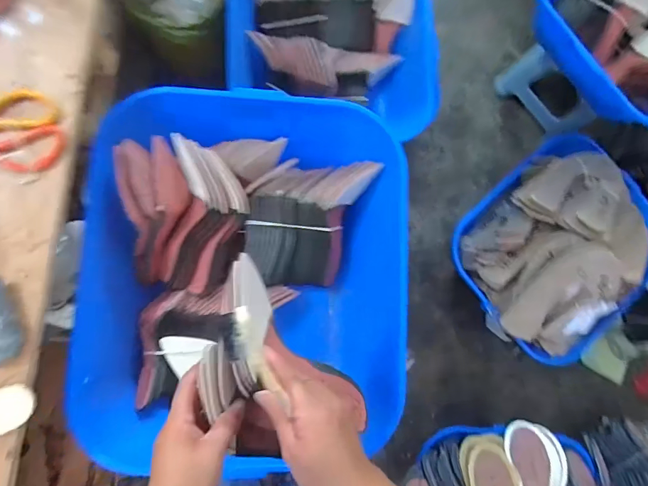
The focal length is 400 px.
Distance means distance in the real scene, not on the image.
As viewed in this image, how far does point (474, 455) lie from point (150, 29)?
1405 mm

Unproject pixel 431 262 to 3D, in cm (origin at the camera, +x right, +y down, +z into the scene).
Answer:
(35.0, 6.4, 129.8)

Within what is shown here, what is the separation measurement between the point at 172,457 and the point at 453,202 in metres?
1.194

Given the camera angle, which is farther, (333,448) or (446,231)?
(446,231)

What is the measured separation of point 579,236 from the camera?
1038 millimetres

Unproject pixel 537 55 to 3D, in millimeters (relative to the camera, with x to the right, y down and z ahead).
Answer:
(666, -584, 1243)

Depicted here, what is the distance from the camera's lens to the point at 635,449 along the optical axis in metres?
1.205

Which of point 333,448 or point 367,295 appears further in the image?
point 367,295

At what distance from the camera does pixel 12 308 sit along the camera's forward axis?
1.638 ft

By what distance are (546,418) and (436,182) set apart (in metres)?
0.850

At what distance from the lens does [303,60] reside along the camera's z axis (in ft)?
3.421

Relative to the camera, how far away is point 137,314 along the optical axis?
71.6 cm

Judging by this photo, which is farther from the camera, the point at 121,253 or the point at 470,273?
the point at 470,273

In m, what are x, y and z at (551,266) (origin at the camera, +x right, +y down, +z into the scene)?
(0.615, 0.064, 1.077)

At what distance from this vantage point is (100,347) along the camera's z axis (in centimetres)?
64.1

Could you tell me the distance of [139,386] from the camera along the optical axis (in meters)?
0.686

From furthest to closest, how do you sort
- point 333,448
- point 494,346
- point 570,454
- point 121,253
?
point 494,346, point 570,454, point 121,253, point 333,448

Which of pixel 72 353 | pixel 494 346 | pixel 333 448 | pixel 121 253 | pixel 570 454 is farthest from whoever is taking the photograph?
pixel 494 346

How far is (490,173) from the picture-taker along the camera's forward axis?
1.432 meters

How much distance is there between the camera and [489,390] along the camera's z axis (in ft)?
4.299

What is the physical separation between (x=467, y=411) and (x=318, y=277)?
0.879 metres

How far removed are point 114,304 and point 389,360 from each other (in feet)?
1.554

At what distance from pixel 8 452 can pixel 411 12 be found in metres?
1.235
